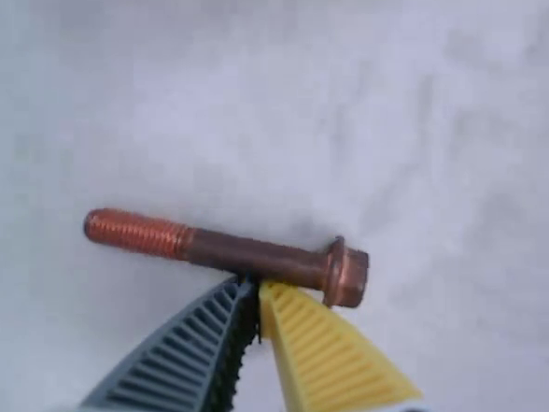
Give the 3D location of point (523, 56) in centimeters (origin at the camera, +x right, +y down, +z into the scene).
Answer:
(5.8, -3.5, 9.7)

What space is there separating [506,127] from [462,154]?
0.039 ft

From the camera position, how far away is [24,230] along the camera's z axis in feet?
0.40

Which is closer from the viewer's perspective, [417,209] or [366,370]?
[366,370]

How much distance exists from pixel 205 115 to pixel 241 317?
0.171ft

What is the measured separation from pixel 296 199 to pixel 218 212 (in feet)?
0.07

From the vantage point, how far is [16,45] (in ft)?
0.35

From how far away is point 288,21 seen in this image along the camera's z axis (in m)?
0.10

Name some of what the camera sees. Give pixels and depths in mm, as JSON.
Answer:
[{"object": "coppery bolt", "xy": [228, 250], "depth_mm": 115}]

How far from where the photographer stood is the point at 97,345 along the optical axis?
134 mm

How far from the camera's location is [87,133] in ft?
0.37

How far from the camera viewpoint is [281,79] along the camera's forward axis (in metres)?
0.10

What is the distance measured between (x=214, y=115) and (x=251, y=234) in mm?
34

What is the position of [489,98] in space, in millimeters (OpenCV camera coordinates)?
(52, -26, 101)

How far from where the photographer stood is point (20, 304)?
0.13m

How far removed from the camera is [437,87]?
101 millimetres

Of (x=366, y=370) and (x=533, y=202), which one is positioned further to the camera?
(x=533, y=202)
